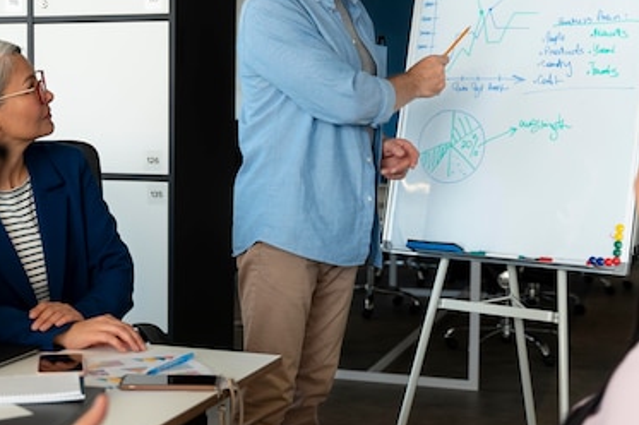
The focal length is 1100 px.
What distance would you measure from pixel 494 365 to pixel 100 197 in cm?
321

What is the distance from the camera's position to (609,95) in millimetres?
2843

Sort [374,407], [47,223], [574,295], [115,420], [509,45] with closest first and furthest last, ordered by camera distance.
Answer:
[115,420] → [47,223] → [509,45] → [374,407] → [574,295]

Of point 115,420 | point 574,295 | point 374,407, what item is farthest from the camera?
point 574,295

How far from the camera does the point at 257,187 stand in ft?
9.41

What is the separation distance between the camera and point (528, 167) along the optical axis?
9.65 ft

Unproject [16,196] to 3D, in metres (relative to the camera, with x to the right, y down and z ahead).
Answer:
(-0.68, -0.04, 2.47)

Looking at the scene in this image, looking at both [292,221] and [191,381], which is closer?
[191,381]

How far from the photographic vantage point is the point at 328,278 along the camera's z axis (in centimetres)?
296

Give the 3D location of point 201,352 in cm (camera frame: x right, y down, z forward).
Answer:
(-23, 28, 219)

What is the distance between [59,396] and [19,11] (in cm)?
262

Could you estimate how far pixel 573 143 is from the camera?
288 cm

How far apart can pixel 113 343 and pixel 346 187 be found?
93 cm

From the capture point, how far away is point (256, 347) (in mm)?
2877

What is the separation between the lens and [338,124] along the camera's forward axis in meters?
2.86

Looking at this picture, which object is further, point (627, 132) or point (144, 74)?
point (144, 74)

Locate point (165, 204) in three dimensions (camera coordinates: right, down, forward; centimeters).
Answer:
(-54, -3, 387)

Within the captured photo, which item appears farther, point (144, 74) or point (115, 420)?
point (144, 74)

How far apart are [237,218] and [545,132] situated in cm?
85

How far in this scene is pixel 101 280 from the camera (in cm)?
259

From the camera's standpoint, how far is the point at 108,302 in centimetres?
254

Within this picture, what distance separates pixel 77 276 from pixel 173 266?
122 cm

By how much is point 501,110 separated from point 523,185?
0.73ft
